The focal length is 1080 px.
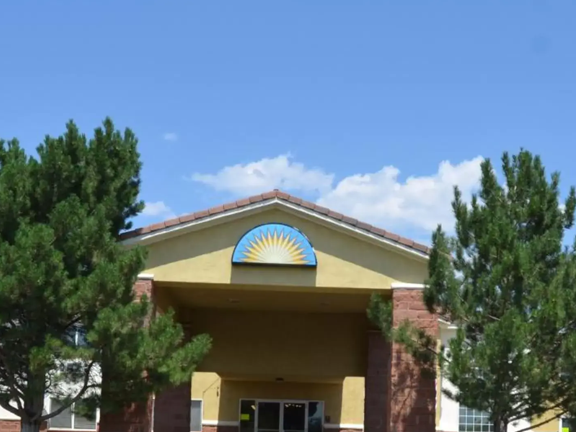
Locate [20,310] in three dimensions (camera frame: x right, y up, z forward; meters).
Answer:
(-5.00, -1.77, 20.47)

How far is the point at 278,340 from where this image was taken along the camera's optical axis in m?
30.0

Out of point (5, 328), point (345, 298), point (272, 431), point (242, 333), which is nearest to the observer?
point (5, 328)

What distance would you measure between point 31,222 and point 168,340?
3.65 meters

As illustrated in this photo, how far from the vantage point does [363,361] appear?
2992 centimetres

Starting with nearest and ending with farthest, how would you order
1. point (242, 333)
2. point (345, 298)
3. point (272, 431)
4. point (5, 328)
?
point (5, 328) < point (345, 298) < point (242, 333) < point (272, 431)

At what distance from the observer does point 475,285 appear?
21426 millimetres

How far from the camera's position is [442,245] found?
2207 cm

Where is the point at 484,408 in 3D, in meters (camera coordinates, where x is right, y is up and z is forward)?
(3.81, -3.75, 20.74)

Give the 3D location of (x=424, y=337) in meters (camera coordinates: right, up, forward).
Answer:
(2.77, -2.48, 21.82)

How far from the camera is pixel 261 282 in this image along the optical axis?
23.1 meters

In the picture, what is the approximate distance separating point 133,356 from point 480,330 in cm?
681

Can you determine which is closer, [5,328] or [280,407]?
[5,328]

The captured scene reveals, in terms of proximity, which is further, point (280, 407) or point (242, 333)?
point (280, 407)

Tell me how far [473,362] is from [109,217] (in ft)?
25.9

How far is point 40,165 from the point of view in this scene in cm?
2169

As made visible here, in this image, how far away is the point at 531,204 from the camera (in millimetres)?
21640

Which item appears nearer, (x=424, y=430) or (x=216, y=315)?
(x=424, y=430)

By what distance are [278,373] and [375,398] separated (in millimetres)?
2772

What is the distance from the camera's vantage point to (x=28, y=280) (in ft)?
64.5

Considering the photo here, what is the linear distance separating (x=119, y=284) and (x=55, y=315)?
1373 mm

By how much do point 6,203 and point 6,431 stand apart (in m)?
18.4

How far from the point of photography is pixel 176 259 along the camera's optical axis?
23267 millimetres
